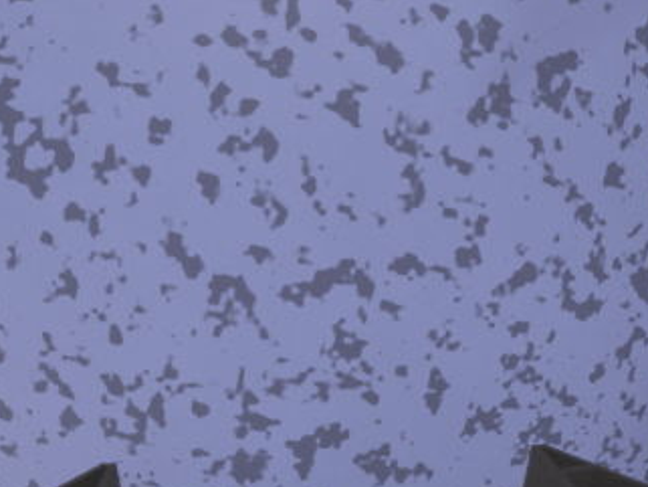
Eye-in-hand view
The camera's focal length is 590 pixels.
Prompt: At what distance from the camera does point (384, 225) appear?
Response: 18.1 centimeters.

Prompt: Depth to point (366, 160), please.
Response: 17.7 centimeters.

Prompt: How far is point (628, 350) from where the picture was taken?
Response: 19.8 centimeters.

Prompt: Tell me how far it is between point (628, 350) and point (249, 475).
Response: 14.5 centimeters.

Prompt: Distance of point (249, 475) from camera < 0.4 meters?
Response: Yes.

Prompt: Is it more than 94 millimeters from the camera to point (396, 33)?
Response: Yes.

